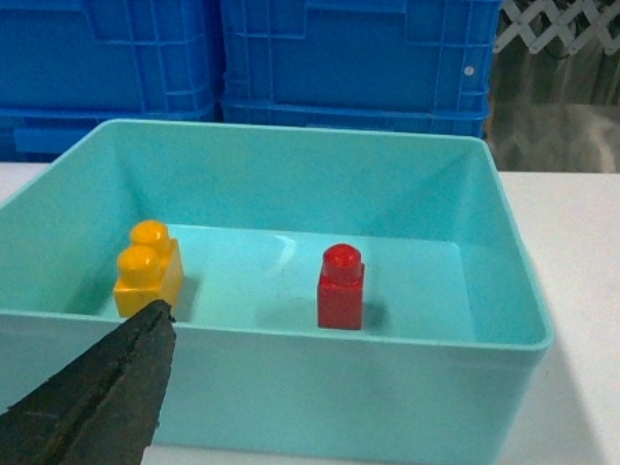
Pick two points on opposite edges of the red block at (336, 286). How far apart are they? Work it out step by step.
Physical size ≈ 3.0 cm
Edge pixels: (317, 286), (363, 286)
Size in pixels = 363 − 317 = 46 px
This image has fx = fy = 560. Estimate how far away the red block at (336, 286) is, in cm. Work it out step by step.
Depth = focal length × physical size ÷ size in pixels = 560 × 3.0 ÷ 46 = 36.5 cm
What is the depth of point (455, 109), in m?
0.63
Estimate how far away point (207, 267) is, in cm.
43.9
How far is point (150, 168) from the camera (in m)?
0.47
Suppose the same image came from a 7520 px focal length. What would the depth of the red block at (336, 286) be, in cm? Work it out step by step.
Depth = focal length × physical size ÷ size in pixels = 7520 × 3.0 ÷ 46 = 490.4 cm
